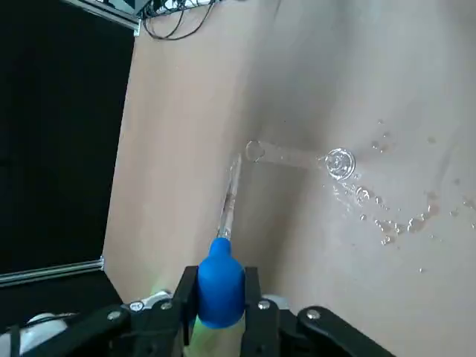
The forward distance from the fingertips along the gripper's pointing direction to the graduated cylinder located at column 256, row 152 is 233 mm.
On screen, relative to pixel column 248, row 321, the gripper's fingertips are higher.
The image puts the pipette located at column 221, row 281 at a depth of 133 mm.
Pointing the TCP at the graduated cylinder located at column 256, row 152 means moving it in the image up.
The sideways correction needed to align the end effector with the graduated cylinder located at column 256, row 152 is 31 mm to the right.
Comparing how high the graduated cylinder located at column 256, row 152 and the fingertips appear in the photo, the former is higher.
